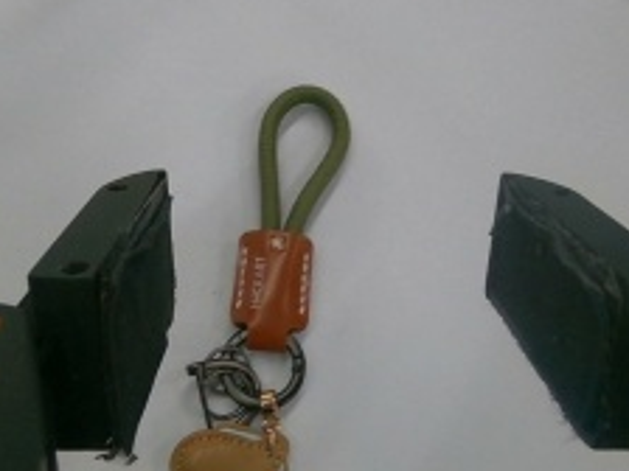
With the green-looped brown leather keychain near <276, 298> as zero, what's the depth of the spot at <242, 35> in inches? 2.0 inches
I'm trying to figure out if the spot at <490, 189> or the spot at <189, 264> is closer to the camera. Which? The spot at <189, 264>
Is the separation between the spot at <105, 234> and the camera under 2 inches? Nope
